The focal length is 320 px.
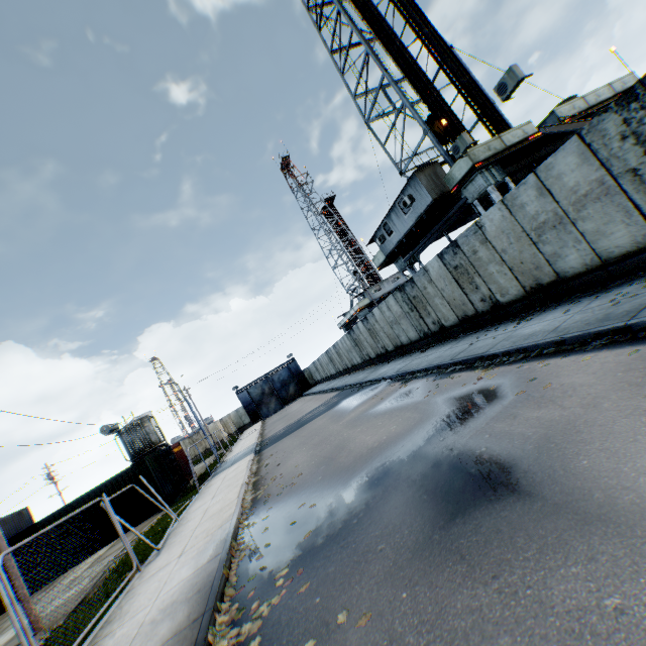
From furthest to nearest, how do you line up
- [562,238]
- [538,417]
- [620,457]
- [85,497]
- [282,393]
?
1. [282,393]
2. [85,497]
3. [562,238]
4. [538,417]
5. [620,457]

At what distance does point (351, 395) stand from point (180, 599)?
540 inches

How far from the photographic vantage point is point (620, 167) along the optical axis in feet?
22.2

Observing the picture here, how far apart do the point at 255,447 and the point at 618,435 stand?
65.4ft

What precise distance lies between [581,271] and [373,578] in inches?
354

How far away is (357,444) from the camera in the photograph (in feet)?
28.0

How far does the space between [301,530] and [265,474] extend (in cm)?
653

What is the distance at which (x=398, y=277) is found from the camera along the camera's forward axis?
46750mm

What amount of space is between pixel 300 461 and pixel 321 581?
6.71 meters

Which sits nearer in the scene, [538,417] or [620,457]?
[620,457]

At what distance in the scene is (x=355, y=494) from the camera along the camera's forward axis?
5.73 m

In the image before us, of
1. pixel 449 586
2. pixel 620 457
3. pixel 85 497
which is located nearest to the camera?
pixel 449 586

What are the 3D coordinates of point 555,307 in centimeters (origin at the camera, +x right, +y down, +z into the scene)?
(656, -44, 911)

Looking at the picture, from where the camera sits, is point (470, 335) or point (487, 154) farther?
point (487, 154)

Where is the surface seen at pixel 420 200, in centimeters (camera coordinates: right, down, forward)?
(523, -659, 1736)

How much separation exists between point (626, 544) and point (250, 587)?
4705 mm

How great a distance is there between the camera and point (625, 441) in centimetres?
322

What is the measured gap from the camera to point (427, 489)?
4.52 meters

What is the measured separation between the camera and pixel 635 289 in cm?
664

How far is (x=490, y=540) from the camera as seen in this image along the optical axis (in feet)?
10.00

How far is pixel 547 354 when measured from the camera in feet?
21.9

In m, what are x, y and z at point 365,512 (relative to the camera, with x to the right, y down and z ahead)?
(0.65, 2.88, 4.91)

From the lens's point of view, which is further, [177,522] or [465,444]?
[177,522]
